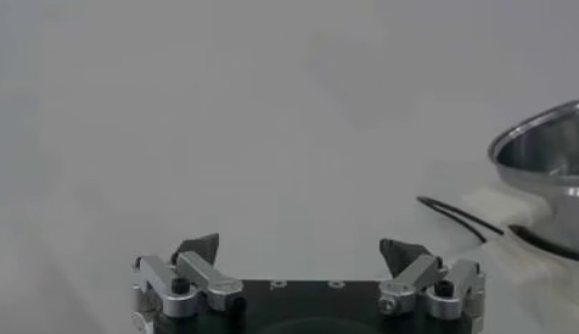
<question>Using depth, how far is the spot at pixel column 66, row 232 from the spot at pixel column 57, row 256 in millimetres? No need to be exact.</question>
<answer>48</answer>
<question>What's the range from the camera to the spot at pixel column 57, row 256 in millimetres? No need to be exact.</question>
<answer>687</answer>
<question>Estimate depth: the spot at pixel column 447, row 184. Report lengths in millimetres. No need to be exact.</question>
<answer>666</answer>
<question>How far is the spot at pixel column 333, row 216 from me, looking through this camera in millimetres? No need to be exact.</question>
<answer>676</answer>
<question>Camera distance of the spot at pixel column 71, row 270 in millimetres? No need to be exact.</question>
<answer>692</answer>
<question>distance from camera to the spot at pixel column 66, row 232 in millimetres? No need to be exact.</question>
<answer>678</answer>
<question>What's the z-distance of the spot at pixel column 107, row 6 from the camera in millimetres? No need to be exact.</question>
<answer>607</answer>
